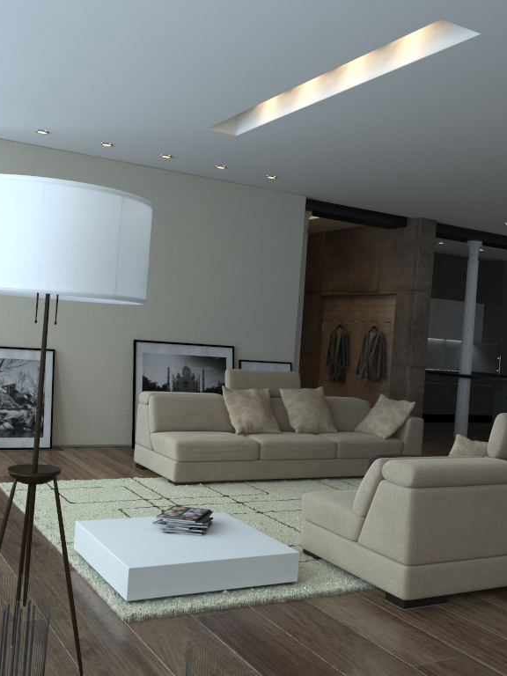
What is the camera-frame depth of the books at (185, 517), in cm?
432.4
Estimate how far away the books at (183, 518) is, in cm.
432.5
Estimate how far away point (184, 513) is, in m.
4.32
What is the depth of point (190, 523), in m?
4.32
